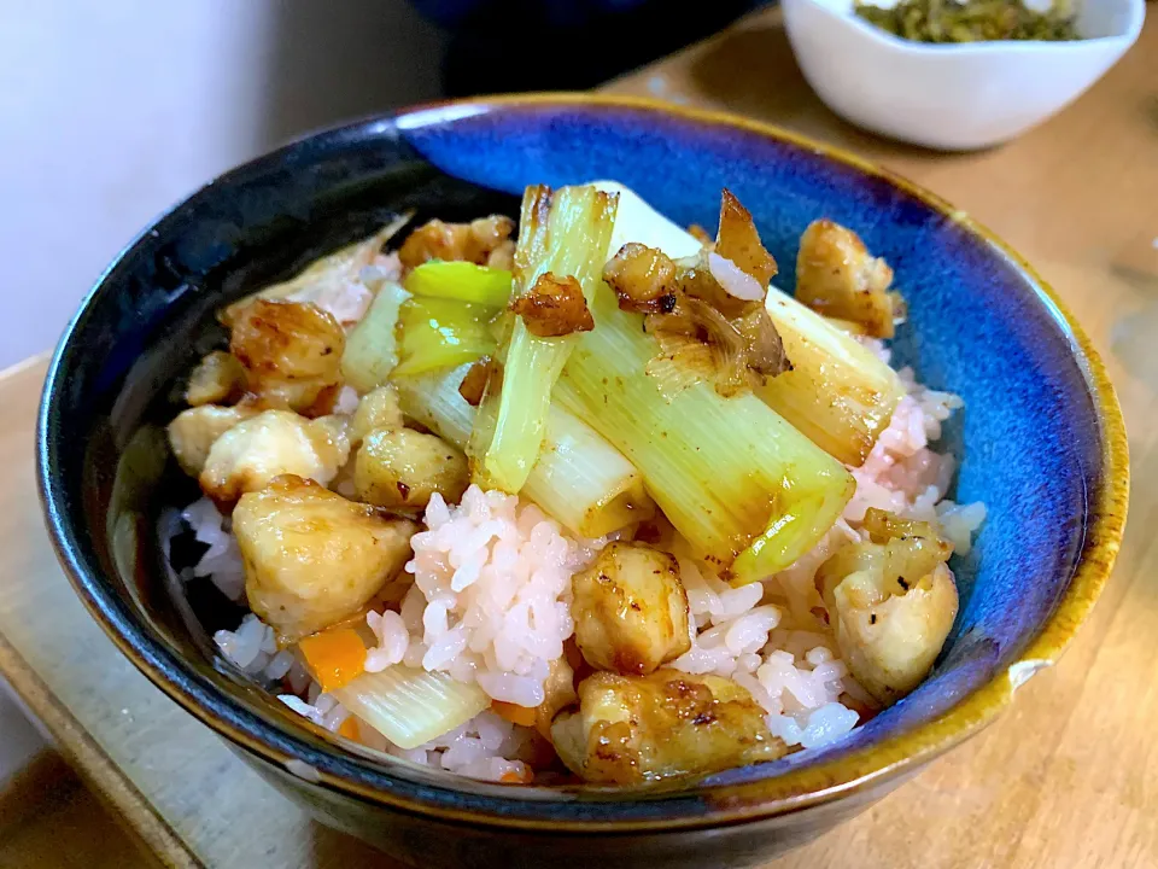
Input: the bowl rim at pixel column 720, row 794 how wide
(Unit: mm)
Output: 140
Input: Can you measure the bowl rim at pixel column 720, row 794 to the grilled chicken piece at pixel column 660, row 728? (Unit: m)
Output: 0.023
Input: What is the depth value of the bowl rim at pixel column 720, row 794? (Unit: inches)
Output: 7.4
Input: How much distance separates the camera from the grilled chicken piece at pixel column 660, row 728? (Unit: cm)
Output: 21.0
